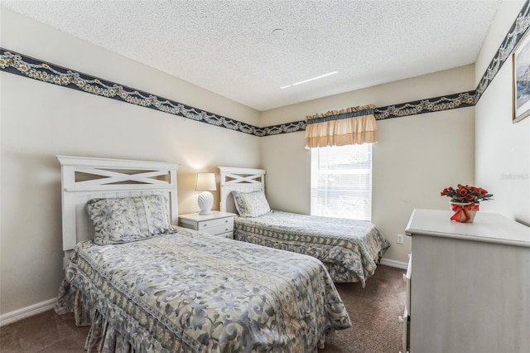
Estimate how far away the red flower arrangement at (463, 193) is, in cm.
130.3
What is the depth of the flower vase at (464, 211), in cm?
127.6
